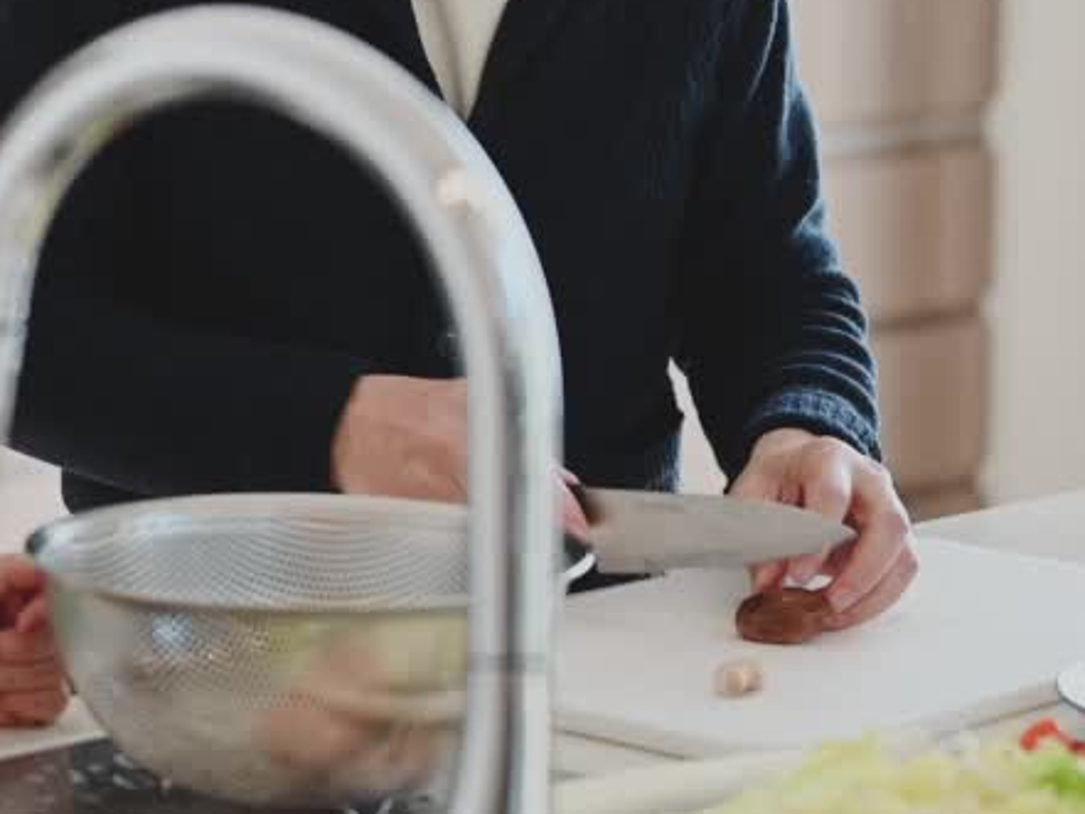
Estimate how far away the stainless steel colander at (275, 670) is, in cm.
176.1
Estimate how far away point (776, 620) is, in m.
2.19
